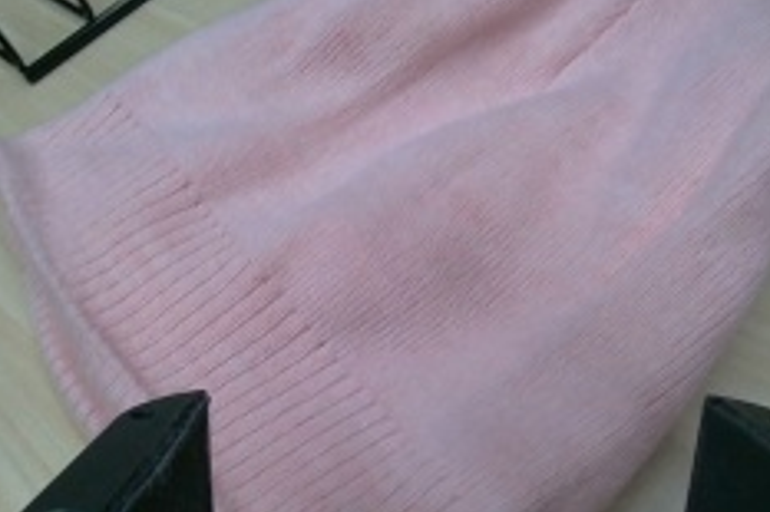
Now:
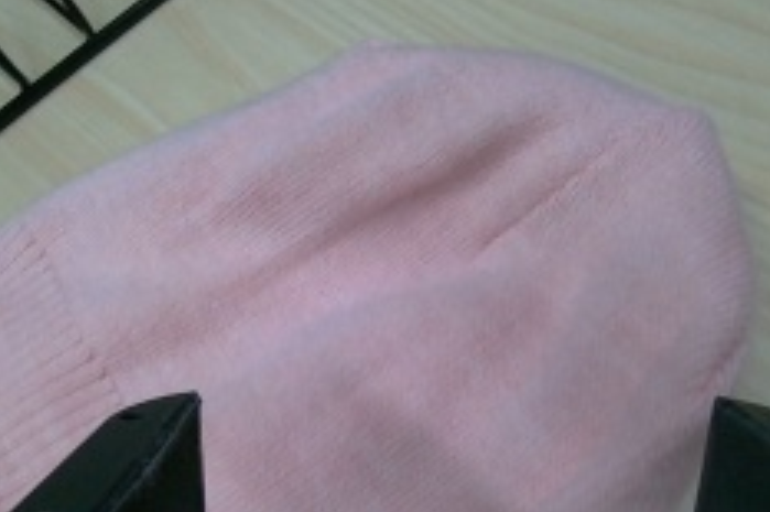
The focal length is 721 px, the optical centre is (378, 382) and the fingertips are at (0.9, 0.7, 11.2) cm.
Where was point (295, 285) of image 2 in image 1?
[377, 123]
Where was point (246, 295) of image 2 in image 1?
[331, 133]
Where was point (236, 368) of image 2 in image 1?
[323, 194]
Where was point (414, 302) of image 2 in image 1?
[490, 123]
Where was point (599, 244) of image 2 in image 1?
[665, 56]
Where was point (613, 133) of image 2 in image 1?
out of view
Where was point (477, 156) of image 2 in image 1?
out of view
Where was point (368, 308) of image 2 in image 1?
[447, 133]
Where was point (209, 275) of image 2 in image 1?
[297, 113]
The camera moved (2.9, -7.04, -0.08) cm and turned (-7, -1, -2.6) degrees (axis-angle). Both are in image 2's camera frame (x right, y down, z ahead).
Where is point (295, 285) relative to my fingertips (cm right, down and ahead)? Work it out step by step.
In image 1: (377, 123)
Lens distortion: small
Without the rotation = (377, 123) rotated by (7, 1, 2.6) degrees = (404, 19)
Disparity in y = 19 - 285 = -266 px
Pixels from centre = 19 - 382 = -363 px
Depth = (focal length * move down - pixels from centre * move ahead) / disparity = (721 * (-7.04) - (-363) * (-0.08)) / (-266) = (-5075.84 - 29.04) / (-266) = -5104.88 / (-266) = 19.2 cm
Right of the camera = (x - centre x) * depth / focal length = (295 - 378) * 19.2 / 721 = -2.2 cm
Down from the camera = (y - centre y) * depth / focal length = (285 - 382) * 19.2 / 721 = -2.6 cm
Offset = (right, down, depth) - fingertips = (-2.2, -2.6, 19.2) - (0.9, 0.7, 11.2) = (-3.1, -3.3, 8.0) cm
If I closed now, would that point be between the fingertips? no
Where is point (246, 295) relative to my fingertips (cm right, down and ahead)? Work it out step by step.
In image 1: (331, 133)
Lens distortion: small
Without the rotation = (331, 133) rotated by (7, 1, 2.6) degrees = (356, 28)
Disparity in y = 28 - 295 = -267 px
Pixels from centre = 28 - 382 = -354 px
Depth = (focal length * move down - pixels from centre * move ahead) / disparity = (721 * (-7.04) - (-354) * (-0.08)) / (-267) = (-5075.84 - 28.32) / (-267) = -5104.16 / (-267) = 19.1 cm
Right of the camera = (x - centre x) * depth / focal length = (246 - 378) * 19.1 / 721 = -3.5 cm
Down from the camera = (y - centre y) * depth / focal length = (295 - 382) * 19.1 / 721 = -2.3 cm
Offset = (right, down, depth) - fingertips = (-3.5, -2.3, 19.1) - (0.9, 0.7, 11.2) = (-4.4, -3.0, 7.9) cm
If I closed now, would that point be between the fingertips? no
